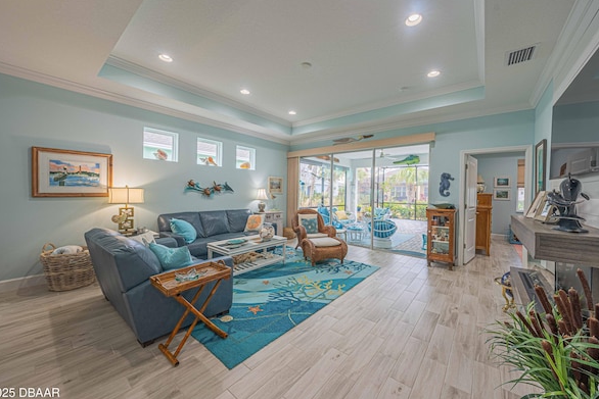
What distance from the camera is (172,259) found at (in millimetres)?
2203

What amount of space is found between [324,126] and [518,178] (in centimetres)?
572

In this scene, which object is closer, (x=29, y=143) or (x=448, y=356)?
(x=448, y=356)

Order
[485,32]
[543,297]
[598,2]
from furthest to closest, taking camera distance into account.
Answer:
1. [485,32]
2. [598,2]
3. [543,297]

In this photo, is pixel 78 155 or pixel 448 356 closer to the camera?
pixel 448 356

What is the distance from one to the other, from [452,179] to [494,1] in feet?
10.1

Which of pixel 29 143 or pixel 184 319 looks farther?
pixel 29 143

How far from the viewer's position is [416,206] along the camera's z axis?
227 inches

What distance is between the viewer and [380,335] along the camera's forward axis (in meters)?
2.16

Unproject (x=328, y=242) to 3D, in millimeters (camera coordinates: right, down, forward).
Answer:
(536, 770, 4181)

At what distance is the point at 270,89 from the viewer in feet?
13.0

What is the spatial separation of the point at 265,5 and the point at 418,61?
6.87 feet

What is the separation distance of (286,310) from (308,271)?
123cm

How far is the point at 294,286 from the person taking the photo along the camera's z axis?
10.5 feet

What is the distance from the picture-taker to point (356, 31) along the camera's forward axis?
2450 millimetres

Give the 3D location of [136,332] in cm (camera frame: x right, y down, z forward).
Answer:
(-133, 109, 196)

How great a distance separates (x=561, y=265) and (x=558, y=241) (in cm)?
84

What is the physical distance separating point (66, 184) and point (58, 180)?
97 mm

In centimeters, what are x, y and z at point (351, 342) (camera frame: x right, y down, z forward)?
(46, 126, 206)

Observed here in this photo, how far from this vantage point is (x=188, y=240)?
3.90 m

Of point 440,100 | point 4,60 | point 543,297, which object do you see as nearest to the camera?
point 543,297

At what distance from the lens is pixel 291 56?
297 cm

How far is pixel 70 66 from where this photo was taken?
9.51ft
